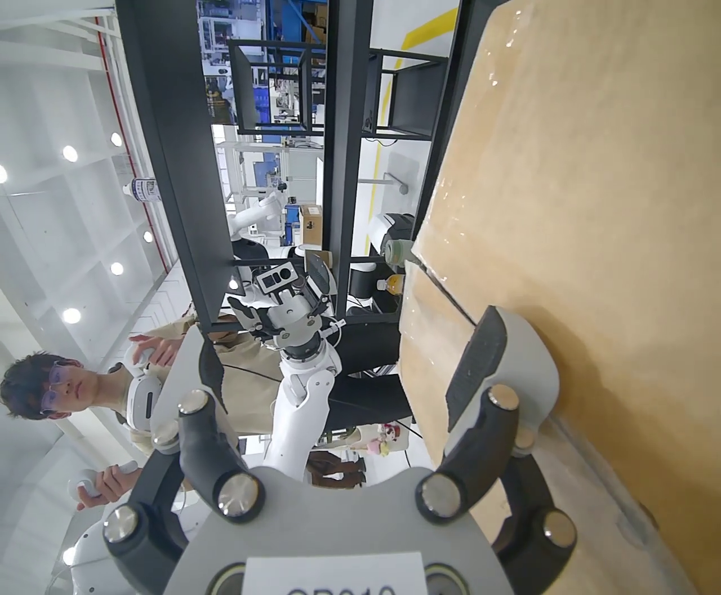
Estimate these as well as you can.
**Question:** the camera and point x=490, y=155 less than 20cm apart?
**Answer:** Yes.

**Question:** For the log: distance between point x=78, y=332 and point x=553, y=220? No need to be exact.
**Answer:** 547cm.

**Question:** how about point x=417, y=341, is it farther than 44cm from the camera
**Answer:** No.

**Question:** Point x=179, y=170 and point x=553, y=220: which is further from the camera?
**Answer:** Point x=179, y=170.

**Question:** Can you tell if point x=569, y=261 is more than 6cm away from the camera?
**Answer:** Yes.

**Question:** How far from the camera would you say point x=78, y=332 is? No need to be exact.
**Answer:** 379cm.

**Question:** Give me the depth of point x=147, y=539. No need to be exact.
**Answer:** 6cm.

